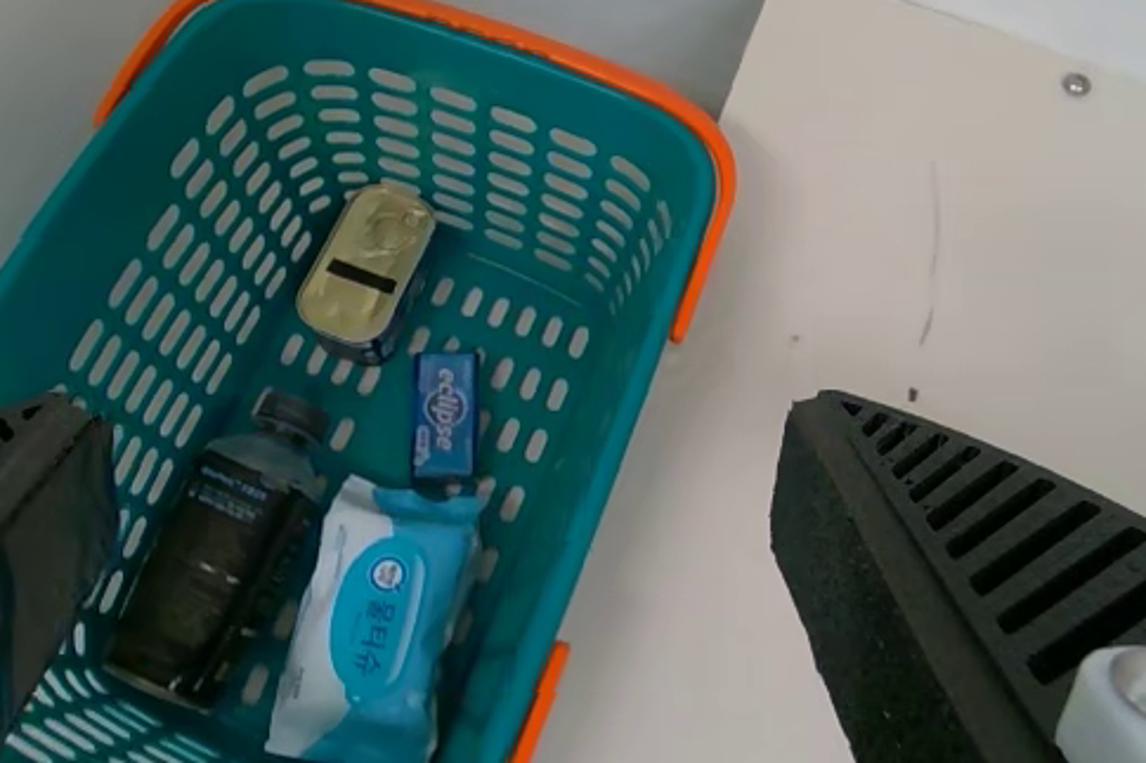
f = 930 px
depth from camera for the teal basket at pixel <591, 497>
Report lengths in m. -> 0.337
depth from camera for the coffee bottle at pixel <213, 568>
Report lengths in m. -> 0.457
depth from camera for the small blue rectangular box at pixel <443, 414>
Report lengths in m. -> 0.532
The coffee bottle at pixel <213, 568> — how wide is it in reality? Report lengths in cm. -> 8.1
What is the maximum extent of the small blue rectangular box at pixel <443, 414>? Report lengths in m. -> 0.077
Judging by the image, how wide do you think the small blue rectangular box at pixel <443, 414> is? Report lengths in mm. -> 35
